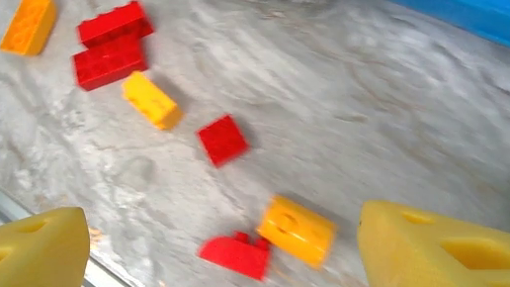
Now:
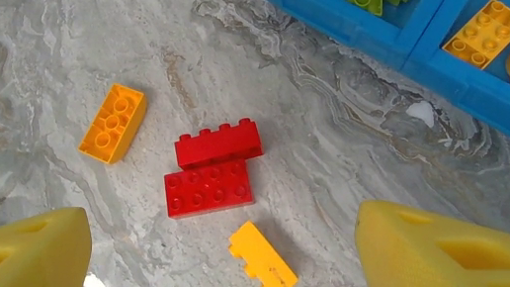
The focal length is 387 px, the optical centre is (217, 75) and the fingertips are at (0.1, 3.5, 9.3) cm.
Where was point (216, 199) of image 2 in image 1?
[115, 64]
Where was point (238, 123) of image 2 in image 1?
[127, 4]
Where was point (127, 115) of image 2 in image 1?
[37, 16]
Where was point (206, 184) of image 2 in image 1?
[105, 55]
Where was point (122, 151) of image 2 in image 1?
[37, 46]
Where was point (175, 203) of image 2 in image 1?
[81, 74]
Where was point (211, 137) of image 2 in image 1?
[105, 17]
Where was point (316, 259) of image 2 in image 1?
[199, 100]
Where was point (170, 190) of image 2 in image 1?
[77, 65]
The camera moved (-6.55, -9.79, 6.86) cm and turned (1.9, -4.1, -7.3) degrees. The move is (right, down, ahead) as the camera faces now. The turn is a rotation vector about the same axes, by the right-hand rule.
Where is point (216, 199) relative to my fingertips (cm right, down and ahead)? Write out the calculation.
In image 1: (115, 64)
Lens distortion: small
With the camera's turn undone = (115, 64) rotated by (-1.9, 4.1, 7.3) degrees = (145, 66)
Disparity in y = 66 - 199 = -133 px
Pixels from centre = 66 - 75 = -9 px
Depth = (focal length · move down - pixels from centre · move ahead) / disparity = (387 · (-9.79) - (-9) · 6.86) / (-133) = (-3788.73 - (-61.74)) / (-133) = -3726.99 / (-133) = 28.0 cm
Right of the camera = (x - centre x) · depth / focal length = (216 - 217) · 28.0 / 387 = -0.1 cm
Down from the camera = (y - centre y) · depth / focal length = (199 - 75) · 28.0 / 387 = 9.0 cm
From the fingertips = (right, down, depth) - fingertips = (-0.1, 9.0, 28.0) - (0.1, 3.5, 9.3) = (-0.2, 5.5, 18.7) cm
Would the fingertips close on that exact spot? no
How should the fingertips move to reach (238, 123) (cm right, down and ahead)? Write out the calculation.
In image 1: (127, 4)
Lens distortion: small
With the camera's turn undone = (127, 4) rotated by (-1.9, 4.1, 7.3) degrees = (165, 9)
Disparity in y = 9 - 123 = -114 px
Pixels from centre = 9 - 75 = -66 px
Depth = (focal length · move down - pixels from centre · move ahead) / disparity = (387 · (-9.79) - (-66) · 6.86) / (-114) = (-3788.73 - (-452.76)) / (-114) = -3335.97 / (-114) = 29.3 cm
Right of the camera = (x - centre x) · depth / focal length = (238 - 217) · 29.3 / 387 = 1.6 cm
Down from the camera = (y - centre y) · depth / focal length = (123 - 75) · 29.3 / 387 = 3.6 cm
From the fingertips = (right, down, depth) - fingertips = (1.6, 3.6, 29.3) - (0.1, 3.5, 9.3) = (1.5, 0.1, 20.0) cm
Would the fingertips close on that exact spot? no
